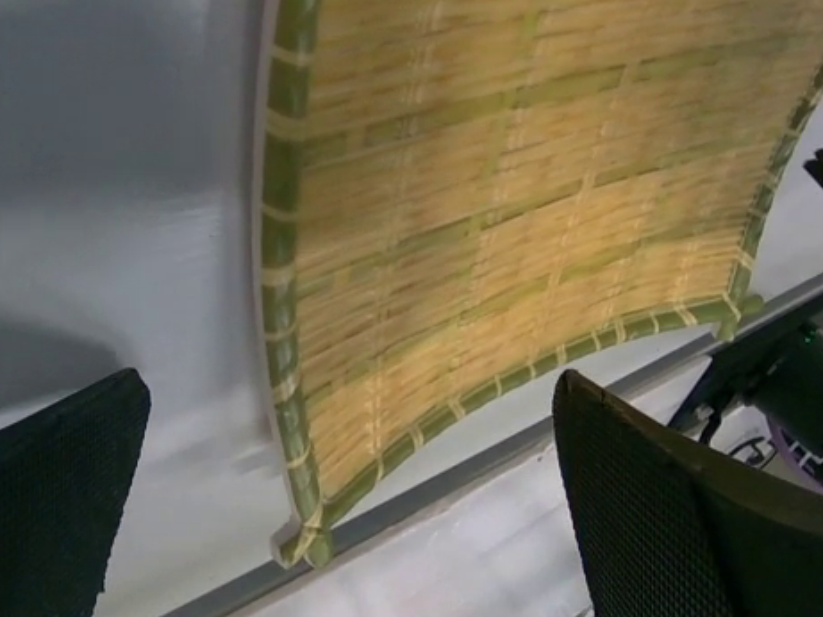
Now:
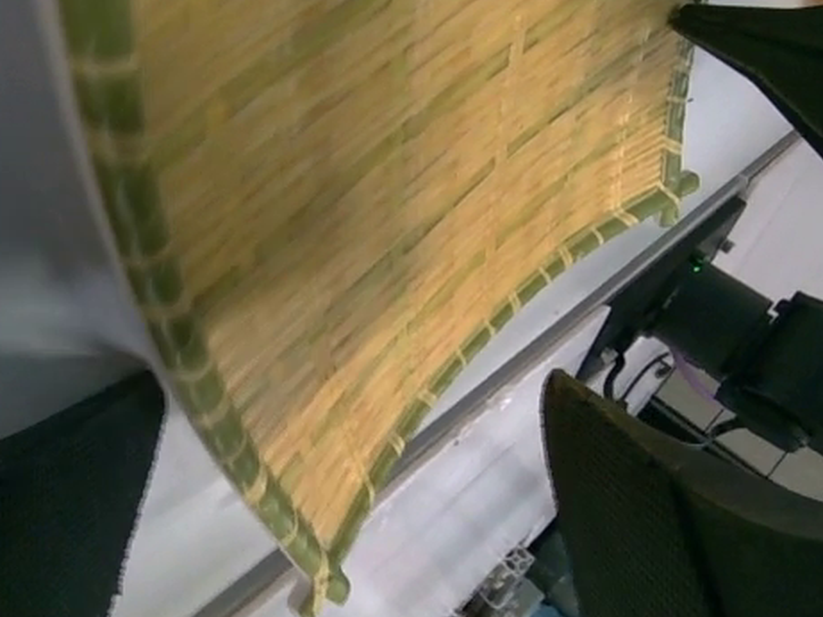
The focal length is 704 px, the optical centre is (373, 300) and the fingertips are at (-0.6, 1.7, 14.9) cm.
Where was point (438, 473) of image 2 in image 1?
[472, 516]
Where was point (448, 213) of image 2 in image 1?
[528, 213]
